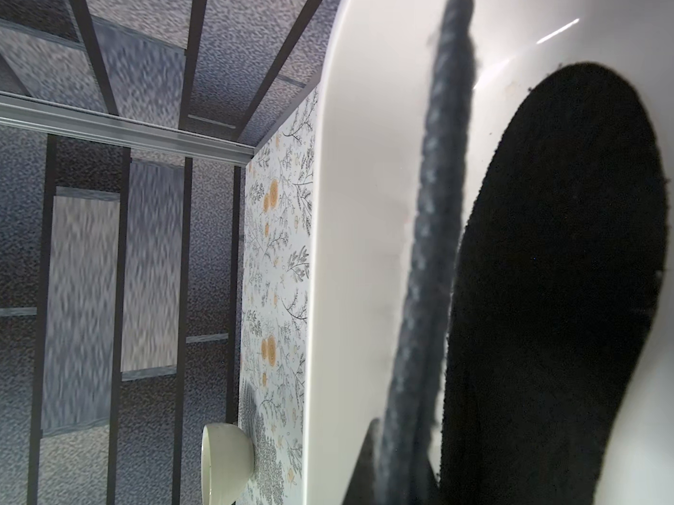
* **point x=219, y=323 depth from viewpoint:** 69.3 centimeters
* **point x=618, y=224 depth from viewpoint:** 8.7 centimeters
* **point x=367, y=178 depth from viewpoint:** 14.7 centimeters
